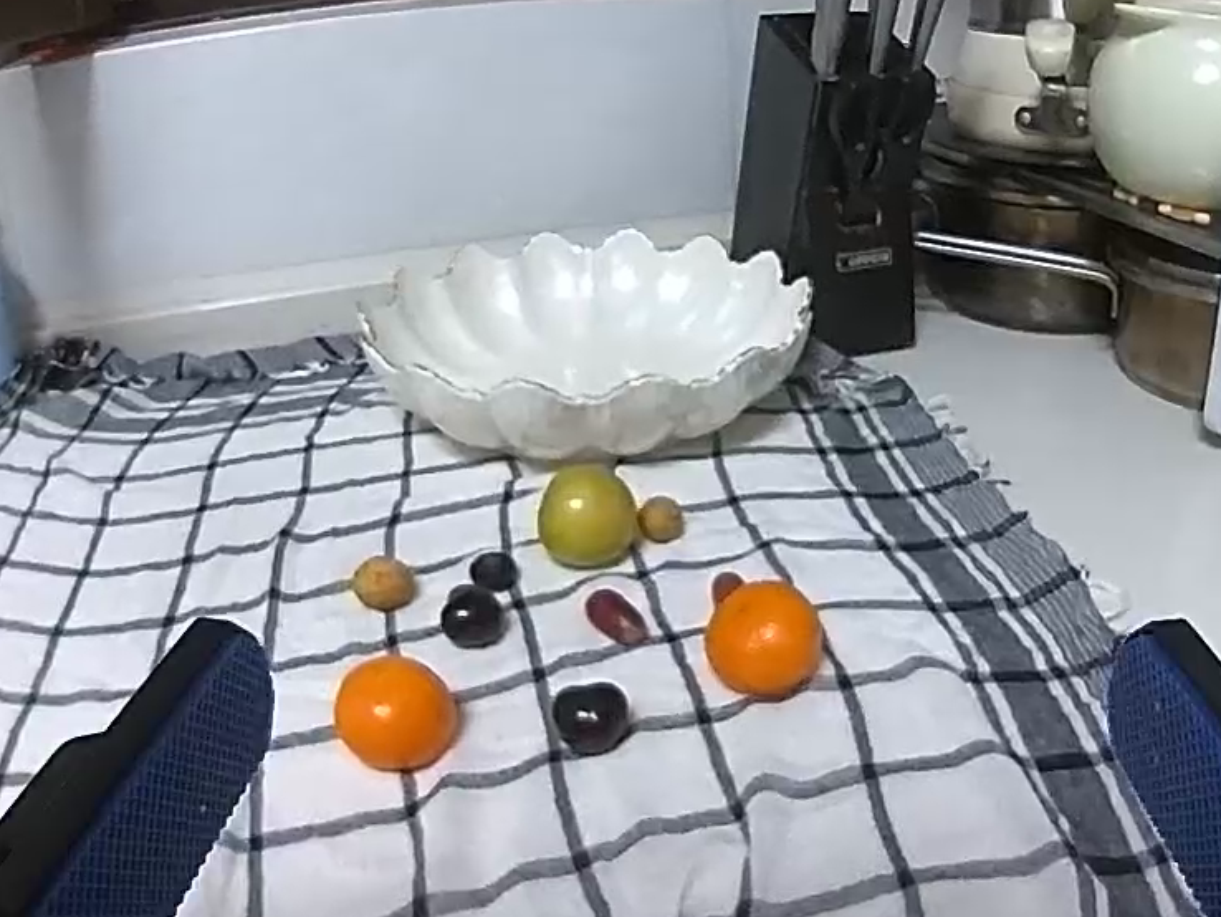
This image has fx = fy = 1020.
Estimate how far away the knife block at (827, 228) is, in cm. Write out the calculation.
Real span ≈ 18.6 cm
Edges: (818, 339), (841, 68)
Span in pixels = √((841 − 818)² + (339 − 68)²) = 272 px
Depth = focal length × real span / span in pixels = 1020 × 18.6 / 272 = 69.8 cm
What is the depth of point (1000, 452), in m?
0.573
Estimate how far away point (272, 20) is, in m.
0.697
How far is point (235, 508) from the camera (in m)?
0.525
